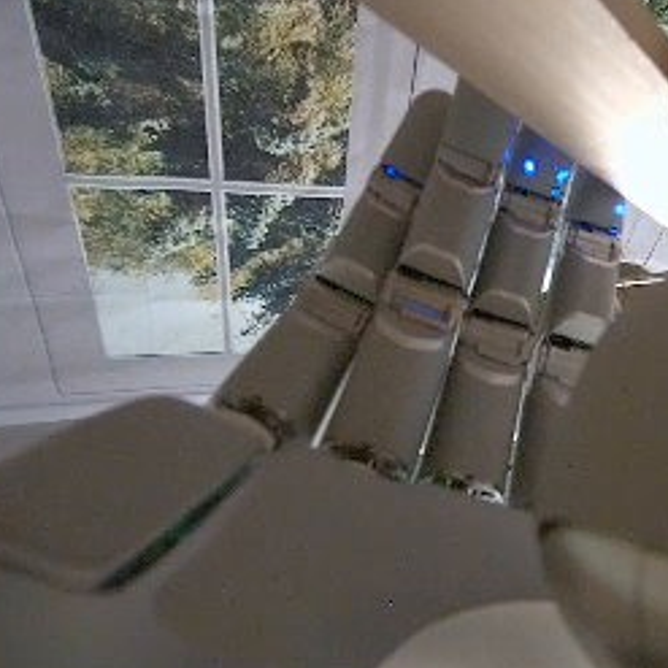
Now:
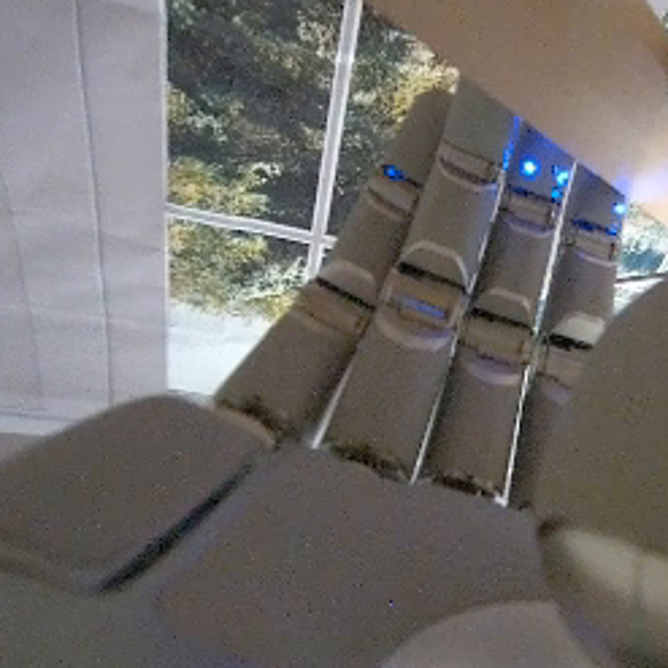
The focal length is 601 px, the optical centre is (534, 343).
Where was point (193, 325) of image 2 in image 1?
[117, 290]
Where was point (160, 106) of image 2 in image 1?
[41, 81]
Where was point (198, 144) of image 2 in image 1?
[85, 112]
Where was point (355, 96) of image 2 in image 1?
[223, 42]
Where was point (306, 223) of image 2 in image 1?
[204, 172]
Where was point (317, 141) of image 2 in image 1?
[197, 92]
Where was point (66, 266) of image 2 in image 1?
out of view
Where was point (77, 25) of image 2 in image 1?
out of view
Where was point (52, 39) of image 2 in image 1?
out of view
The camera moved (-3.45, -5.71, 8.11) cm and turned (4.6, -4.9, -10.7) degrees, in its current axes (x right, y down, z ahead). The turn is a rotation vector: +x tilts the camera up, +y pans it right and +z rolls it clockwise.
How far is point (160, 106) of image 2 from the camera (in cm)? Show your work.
In image 1: (41, 81)
Lens distortion: small, but non-square pixels can throw off triangulation
Estimated depth ≈ 43.7 cm
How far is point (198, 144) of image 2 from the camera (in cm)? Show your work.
In image 1: (85, 112)
Lens distortion: small, but non-square pixels can throw off triangulation
Estimated depth ≈ 45.9 cm
